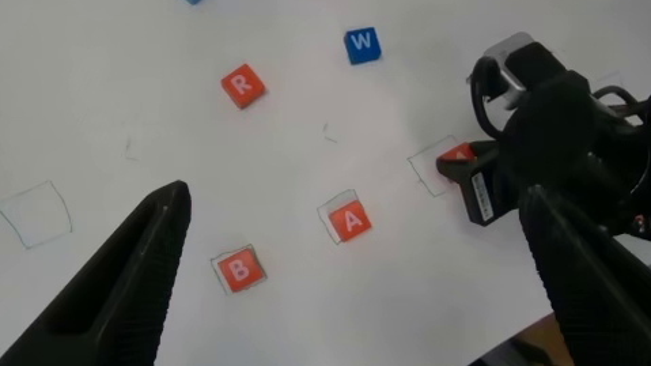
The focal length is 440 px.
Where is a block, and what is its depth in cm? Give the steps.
Location: (360, 40)
Edges: (359, 30), (366, 62)
Span in the image = √((366 - 359)² + (62 - 30)²) = 33 px
Real span ≈ 3.2 cm
Distance = focal length × real span / span in the image = 440 × 3.2 / 33 = 42.7 cm
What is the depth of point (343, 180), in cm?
43.1
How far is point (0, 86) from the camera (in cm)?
39.0
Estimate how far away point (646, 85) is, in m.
0.506
